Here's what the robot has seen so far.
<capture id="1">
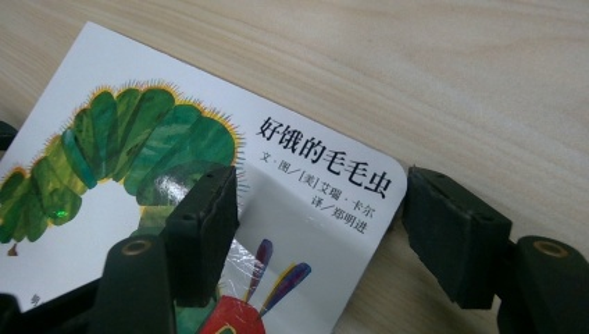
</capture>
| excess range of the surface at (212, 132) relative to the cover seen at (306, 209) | 0.021 meters |
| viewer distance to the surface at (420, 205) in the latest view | 0.083 meters |
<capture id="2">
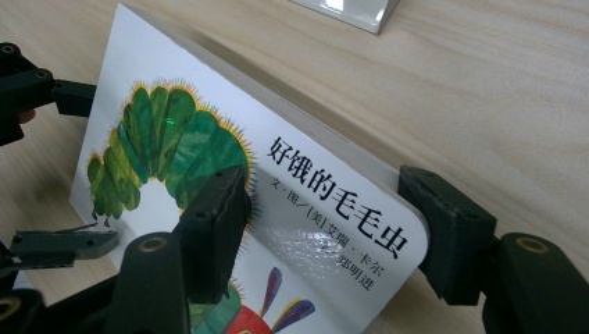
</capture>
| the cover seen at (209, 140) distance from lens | 0.107 meters |
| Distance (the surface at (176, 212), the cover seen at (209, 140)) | 0.037 meters |
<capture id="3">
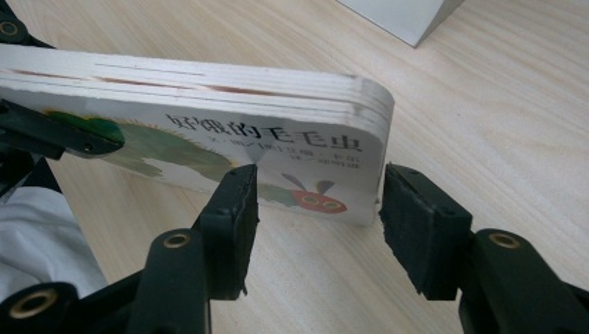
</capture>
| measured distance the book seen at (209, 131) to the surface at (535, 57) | 0.204 meters |
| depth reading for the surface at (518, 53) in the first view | 0.109 meters |
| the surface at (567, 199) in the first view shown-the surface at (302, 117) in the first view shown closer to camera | The surface at (567, 199) in the first view shown |
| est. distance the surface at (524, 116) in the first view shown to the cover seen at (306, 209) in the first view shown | 0.084 meters |
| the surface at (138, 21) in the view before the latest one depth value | 0.141 meters |
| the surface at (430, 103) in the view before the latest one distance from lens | 0.133 meters |
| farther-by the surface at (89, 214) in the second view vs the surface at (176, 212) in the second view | 0.058 meters |
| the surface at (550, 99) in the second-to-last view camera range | 0.117 meters |
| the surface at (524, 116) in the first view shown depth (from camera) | 0.104 meters |
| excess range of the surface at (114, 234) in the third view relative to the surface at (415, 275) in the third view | 0.137 meters |
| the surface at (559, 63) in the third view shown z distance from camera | 0.178 meters |
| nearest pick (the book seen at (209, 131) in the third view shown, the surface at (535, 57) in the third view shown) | The book seen at (209, 131) in the third view shown |
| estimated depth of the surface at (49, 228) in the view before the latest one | 0.227 meters |
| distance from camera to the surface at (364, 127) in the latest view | 0.068 meters |
